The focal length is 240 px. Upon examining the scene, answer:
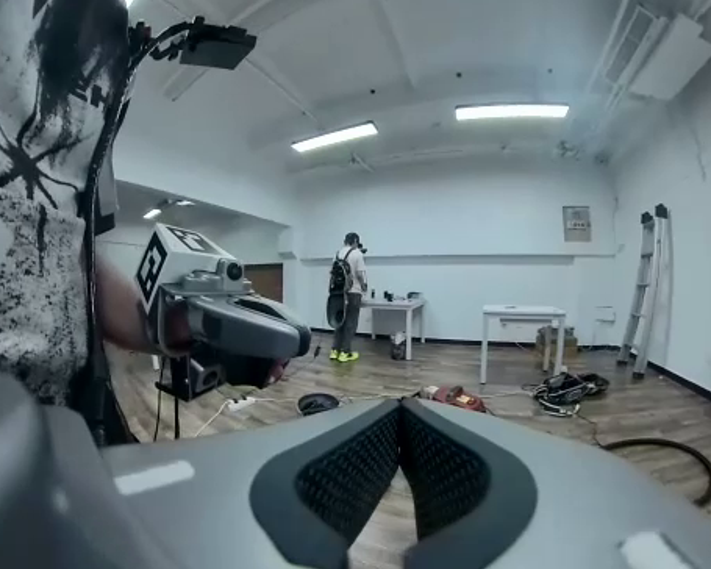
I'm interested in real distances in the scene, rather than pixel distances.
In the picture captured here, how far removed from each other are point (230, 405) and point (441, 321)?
296.6cm

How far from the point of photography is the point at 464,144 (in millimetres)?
2898

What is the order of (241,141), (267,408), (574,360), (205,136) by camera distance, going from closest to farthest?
(267,408)
(574,360)
(205,136)
(241,141)

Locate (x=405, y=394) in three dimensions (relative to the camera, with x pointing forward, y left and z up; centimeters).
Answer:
(197.4, -42.3, -99.6)

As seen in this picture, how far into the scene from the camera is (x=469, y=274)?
10.658 ft

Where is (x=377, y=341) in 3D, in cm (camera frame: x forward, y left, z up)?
(387.2, -34.9, -95.2)

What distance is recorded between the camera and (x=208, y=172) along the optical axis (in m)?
3.073

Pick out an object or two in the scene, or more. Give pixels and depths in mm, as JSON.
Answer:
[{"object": "person", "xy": [353, 296], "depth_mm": 3113}]

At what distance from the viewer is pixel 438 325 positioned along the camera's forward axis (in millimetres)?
3522

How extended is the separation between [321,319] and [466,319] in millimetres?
2618

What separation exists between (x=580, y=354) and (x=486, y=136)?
340.2 centimetres

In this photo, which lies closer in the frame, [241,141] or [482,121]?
[482,121]

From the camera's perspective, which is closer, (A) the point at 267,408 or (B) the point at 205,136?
(A) the point at 267,408

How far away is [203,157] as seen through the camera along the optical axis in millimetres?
2965

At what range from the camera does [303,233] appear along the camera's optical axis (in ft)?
15.121

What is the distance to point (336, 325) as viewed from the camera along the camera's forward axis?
10.316ft

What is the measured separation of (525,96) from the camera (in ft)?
5.767

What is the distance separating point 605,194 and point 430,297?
321.9cm
